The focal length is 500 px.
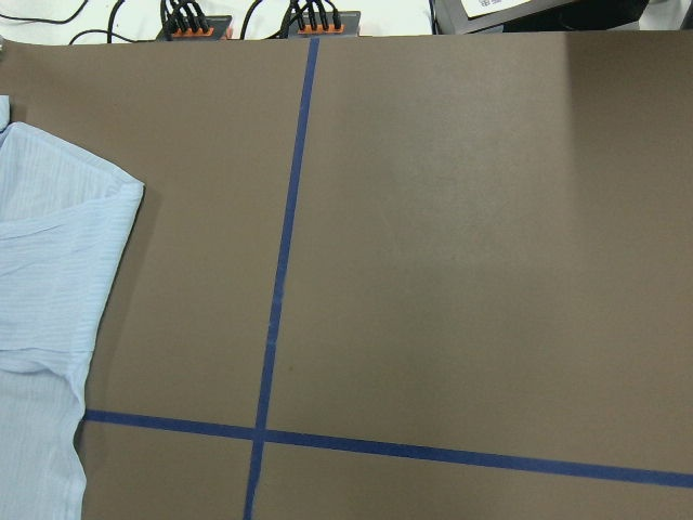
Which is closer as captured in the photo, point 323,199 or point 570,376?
point 570,376

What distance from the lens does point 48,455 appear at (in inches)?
17.59

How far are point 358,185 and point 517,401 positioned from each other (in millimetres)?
235

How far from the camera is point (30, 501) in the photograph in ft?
1.437

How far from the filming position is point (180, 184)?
50.6cm

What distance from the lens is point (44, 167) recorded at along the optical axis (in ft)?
1.760

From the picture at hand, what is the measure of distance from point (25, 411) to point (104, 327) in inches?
4.04

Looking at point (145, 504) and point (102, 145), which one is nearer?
point (145, 504)

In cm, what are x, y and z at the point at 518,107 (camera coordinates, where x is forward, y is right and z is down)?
(47.4, 16.1, -14.2)

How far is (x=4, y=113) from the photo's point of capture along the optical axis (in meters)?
0.558

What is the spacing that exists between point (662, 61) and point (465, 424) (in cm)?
38.0

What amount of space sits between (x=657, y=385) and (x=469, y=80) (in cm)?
31.5

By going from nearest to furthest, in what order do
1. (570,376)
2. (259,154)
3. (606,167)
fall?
(570,376) < (606,167) < (259,154)

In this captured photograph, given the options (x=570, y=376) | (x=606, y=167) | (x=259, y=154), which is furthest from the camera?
(x=259, y=154)

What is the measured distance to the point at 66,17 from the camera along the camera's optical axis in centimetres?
73.7

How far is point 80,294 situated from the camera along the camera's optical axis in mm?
479

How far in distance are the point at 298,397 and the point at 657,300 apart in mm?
308

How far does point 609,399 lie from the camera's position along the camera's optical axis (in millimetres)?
393

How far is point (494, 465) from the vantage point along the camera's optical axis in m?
0.393

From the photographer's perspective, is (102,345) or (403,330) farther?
(102,345)

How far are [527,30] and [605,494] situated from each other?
0.463 meters

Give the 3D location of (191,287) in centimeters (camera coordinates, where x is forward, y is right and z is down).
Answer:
(47.3, -14.8, 2.8)

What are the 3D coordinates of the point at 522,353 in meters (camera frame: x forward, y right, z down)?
(0.412, 0.144, 0.079)
